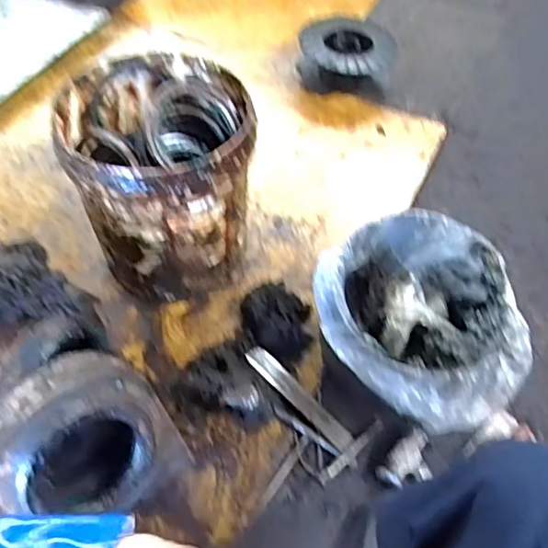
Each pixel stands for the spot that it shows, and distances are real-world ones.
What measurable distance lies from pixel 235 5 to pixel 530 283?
122.1 cm

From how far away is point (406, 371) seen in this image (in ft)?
2.534

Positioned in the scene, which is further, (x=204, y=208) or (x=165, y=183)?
(x=204, y=208)

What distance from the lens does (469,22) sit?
1.656m

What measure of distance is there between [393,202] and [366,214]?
3.07 inches

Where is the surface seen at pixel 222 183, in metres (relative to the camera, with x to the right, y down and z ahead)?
(-0.077, -0.137, 0.800)

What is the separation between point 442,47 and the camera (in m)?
1.555

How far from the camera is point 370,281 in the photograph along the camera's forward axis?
0.921m

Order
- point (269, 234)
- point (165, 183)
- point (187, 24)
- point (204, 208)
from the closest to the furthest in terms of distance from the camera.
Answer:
point (165, 183) < point (204, 208) < point (269, 234) < point (187, 24)

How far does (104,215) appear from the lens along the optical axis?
2.751 feet

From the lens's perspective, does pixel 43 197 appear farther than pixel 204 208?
Yes

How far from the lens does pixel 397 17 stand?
1.646m

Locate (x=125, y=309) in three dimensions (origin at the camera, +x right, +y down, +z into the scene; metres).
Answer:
(-0.285, 0.068, 1.017)

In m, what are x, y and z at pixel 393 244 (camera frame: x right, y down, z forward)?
(0.211, -0.053, 0.933)

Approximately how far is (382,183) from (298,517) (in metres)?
0.763

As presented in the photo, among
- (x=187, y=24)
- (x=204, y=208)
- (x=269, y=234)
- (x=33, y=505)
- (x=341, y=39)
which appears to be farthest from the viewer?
(x=187, y=24)

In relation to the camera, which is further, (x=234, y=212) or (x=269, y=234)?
(x=269, y=234)

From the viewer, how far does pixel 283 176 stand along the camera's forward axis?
123.5 cm

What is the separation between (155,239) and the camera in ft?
2.796

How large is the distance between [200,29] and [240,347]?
3.567 feet

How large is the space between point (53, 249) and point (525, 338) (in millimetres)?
895

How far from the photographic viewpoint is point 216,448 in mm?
858

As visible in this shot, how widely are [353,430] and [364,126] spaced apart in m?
0.788
